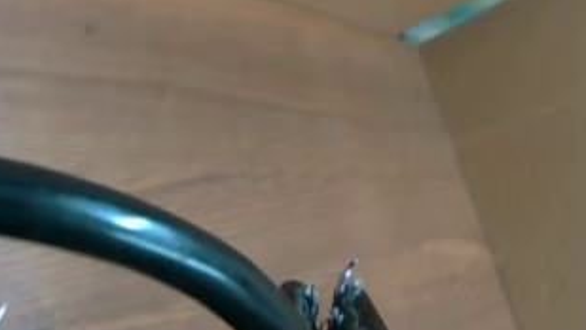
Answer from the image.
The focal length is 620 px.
Of the spot at x=46, y=109 and the spot at x=391, y=99, which sits deeper in the scene?
The spot at x=391, y=99 is farther.
Give me the depth of the spot at x=319, y=48.
I'd estimate 890 mm.
Between the spot at x=469, y=16 and the spot at x=145, y=103, which is further from where the shot was taken?
The spot at x=469, y=16 lies farther out.
